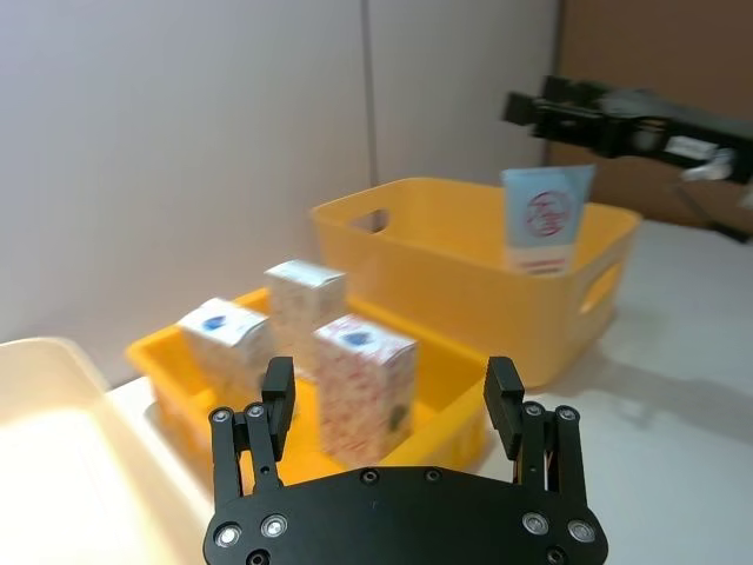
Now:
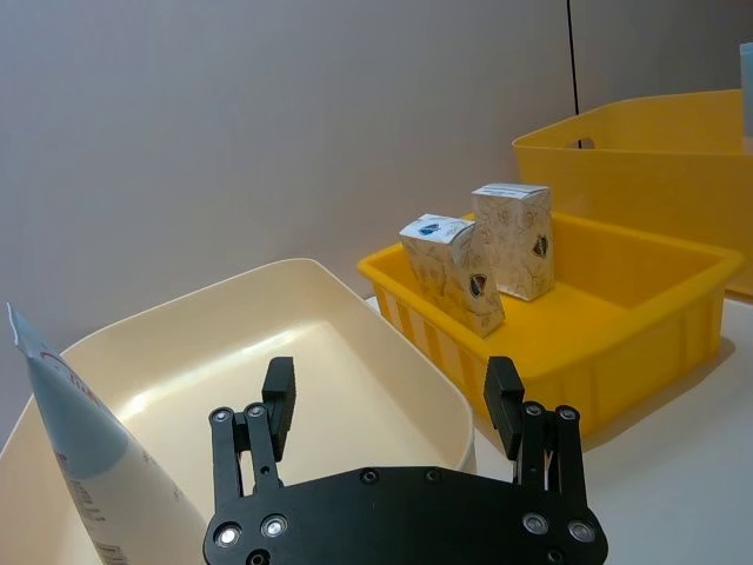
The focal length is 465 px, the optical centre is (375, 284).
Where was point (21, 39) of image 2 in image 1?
out of view
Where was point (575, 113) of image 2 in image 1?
[372, 180]
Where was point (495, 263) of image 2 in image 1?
[289, 345]
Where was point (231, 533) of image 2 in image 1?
on the gripper
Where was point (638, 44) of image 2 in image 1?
[427, 130]
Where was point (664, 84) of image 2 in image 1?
[446, 167]
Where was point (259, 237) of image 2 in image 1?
out of view
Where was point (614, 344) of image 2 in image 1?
hidden
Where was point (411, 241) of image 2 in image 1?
[193, 334]
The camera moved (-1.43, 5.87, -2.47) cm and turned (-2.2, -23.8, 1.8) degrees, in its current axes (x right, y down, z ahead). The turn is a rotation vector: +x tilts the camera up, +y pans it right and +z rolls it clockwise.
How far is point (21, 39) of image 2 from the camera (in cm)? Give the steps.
Same point in image 1: out of view, so can't triangulate
Depth ≈ 34.7 cm
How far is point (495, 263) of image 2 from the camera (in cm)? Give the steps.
Same point in image 1: (289, 345)
Lens distortion: small
With the camera's turn undone = (289, 345) rotated by (2.2, 23.8, -1.8) degrees = (487, 327)
Parallax in y = 327 − 263 = 64 px
Pixels from centre = 327 − 284 = 43 px
Depth = (focal length × move down − pixels from centre × move ahead) ÷ parallax = (465 × 5.87 − 43 × (-2.47)) ÷ 64 = (2729.55 − (-106.21)) ÷ 64 = 2835.76 ÷ 64 = 44.3 cm
